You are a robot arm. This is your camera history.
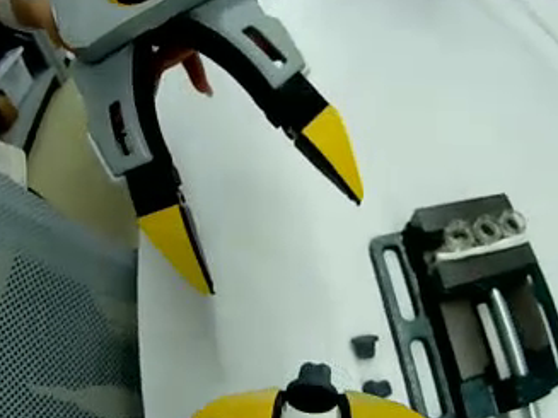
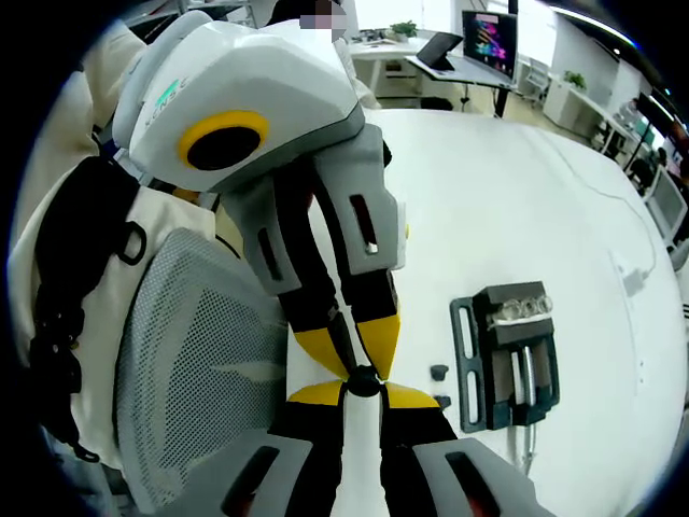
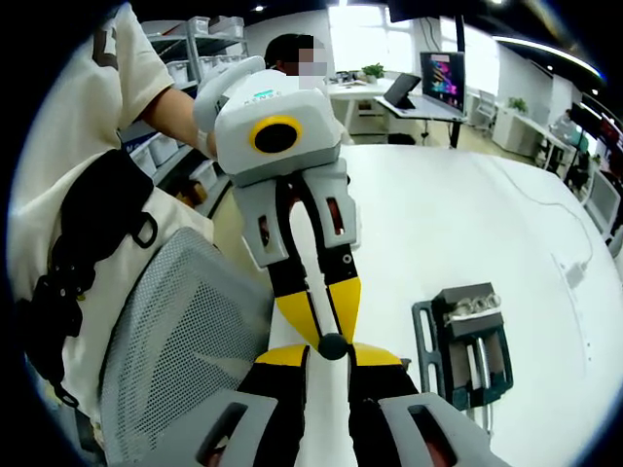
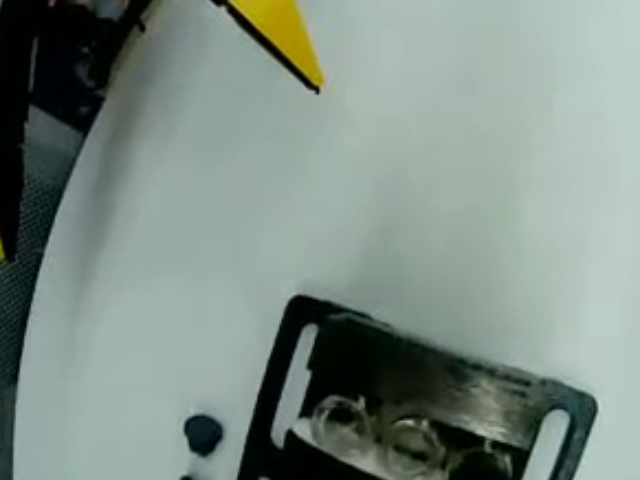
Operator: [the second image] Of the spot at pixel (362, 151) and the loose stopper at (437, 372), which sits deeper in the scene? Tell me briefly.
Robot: The loose stopper at (437, 372) is further away.
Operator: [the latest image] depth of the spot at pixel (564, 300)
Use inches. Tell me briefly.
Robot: Roughly 6.7 inches.
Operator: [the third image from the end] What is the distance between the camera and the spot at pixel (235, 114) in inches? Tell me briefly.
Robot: It's 1.5 inches away.
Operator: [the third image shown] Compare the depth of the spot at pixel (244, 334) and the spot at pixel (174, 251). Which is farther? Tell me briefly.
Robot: Looks like the spot at pixel (244, 334).
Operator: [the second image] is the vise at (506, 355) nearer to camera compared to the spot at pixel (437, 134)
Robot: yes
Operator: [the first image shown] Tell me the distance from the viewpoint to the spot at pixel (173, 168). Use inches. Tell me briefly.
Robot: About 6.5 inches from the camera.
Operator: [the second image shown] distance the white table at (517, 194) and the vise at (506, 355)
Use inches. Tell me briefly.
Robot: approx 11.2 inches
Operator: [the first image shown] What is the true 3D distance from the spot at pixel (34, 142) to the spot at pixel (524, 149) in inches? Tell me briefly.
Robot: About 78.5 inches apart.
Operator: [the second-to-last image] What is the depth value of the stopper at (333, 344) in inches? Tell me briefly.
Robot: About 4.6 inches.
